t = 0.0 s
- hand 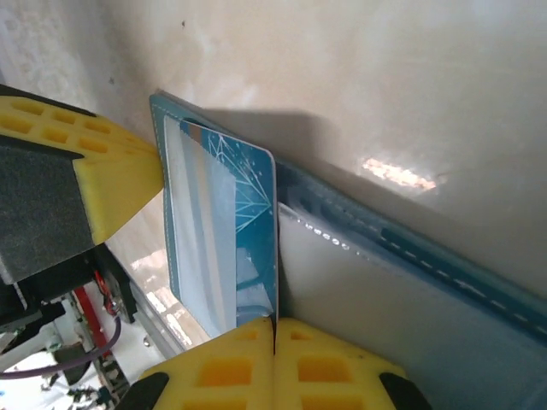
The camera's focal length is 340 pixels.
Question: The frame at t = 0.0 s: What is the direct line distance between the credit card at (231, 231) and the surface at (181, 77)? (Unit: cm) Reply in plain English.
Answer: approx 5.2 cm

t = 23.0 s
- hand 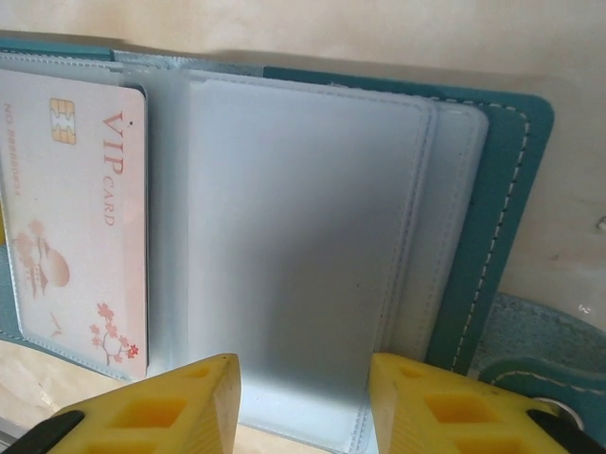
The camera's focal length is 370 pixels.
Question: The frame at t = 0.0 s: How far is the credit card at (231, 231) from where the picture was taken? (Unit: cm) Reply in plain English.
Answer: Maybe 10.4 cm.

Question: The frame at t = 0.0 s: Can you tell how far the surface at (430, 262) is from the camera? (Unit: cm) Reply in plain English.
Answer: Roughly 6.1 cm from the viewpoint.

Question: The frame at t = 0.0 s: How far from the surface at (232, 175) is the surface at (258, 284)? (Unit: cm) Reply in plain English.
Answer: About 3.3 cm.

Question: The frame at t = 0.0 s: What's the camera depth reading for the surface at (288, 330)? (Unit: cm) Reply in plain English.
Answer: Roughly 8.2 cm from the viewpoint.

